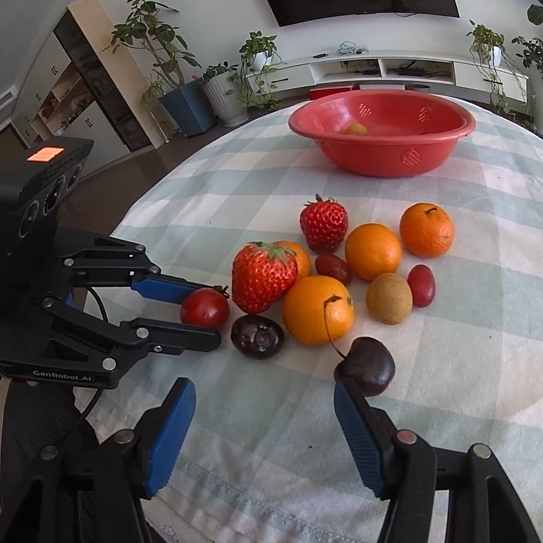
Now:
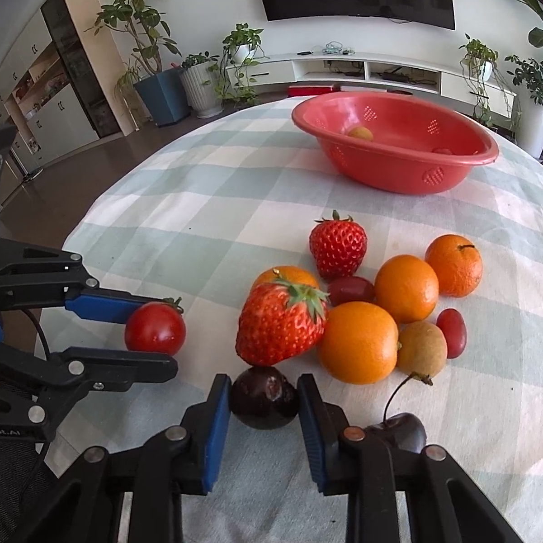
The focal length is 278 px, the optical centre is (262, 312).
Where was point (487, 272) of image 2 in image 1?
[466, 236]
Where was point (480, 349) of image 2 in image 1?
[454, 301]
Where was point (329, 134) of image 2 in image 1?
[317, 133]
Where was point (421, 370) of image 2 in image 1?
[386, 314]
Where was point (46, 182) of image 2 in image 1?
[81, 196]
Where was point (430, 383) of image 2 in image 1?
[400, 327]
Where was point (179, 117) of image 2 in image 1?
[207, 127]
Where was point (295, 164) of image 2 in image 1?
[298, 163]
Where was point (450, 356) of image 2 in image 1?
[418, 304]
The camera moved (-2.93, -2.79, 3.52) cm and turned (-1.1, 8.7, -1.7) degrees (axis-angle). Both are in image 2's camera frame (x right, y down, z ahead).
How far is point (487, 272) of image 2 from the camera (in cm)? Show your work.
Same point in image 1: (466, 236)
Lens distortion: too large to triangulate
Depth by eye ≈ 14.5 cm
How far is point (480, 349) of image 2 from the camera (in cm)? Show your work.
Same point in image 1: (454, 301)
Lens distortion: too large to triangulate
Depth by eye ≈ 12.3 cm
